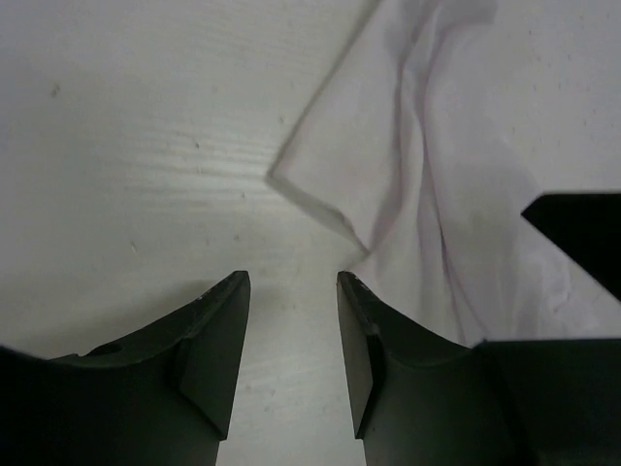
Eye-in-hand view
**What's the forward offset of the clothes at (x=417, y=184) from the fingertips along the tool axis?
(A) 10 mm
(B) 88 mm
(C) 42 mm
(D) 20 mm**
B

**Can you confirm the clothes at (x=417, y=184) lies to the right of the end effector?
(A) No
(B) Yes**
B

